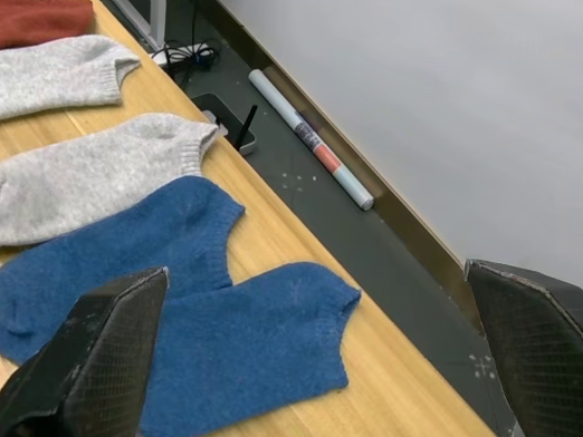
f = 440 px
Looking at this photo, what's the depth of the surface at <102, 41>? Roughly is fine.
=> 0.39 m
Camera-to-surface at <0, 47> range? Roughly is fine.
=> 0.36 m
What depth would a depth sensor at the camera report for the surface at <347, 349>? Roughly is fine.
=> 0.30 m
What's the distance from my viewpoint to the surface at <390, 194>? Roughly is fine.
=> 1.20 m
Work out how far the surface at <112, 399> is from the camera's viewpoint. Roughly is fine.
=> 0.07 m
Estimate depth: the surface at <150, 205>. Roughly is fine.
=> 0.31 m
